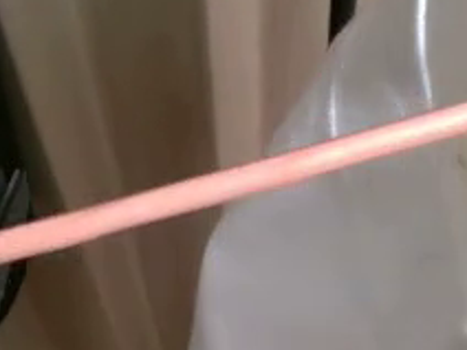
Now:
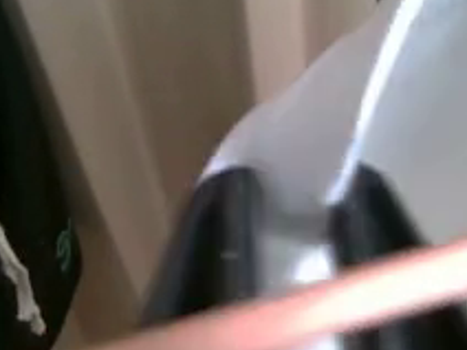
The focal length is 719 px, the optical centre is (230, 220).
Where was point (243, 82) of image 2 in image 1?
[200, 62]
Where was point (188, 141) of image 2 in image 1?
[144, 118]
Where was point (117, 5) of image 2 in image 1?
out of view
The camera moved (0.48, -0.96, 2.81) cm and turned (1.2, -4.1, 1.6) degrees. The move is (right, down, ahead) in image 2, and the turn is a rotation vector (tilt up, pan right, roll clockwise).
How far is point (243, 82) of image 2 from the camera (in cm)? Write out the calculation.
In image 1: (200, 62)
Lens distortion: small
Without the rotation = (200, 62) rotated by (-1.2, 4.1, -1.6) degrees = (247, 78)
Shift in x = 247 - 243 = 4 px, too small to triangulate
Estimated depth ≈ 78.5 cm
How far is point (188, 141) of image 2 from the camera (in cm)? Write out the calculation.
In image 1: (144, 118)
Lens distortion: small
Without the rotation = (144, 118) rotated by (-1.2, 4.1, -1.6) degrees = (193, 136)
Shift in x = 193 - 188 = 5 px, too small to triangulate
Estimated depth ≈ 83.1 cm
